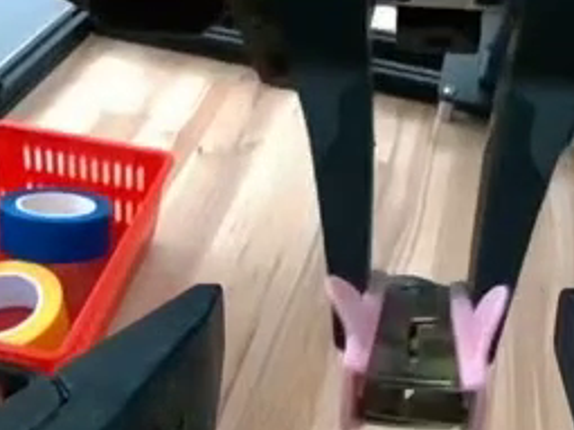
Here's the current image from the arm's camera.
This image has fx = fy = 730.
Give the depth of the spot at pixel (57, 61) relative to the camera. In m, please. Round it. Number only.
0.60
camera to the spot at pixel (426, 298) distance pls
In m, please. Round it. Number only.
0.13
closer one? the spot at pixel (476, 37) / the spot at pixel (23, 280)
spot at pixel (476, 37)
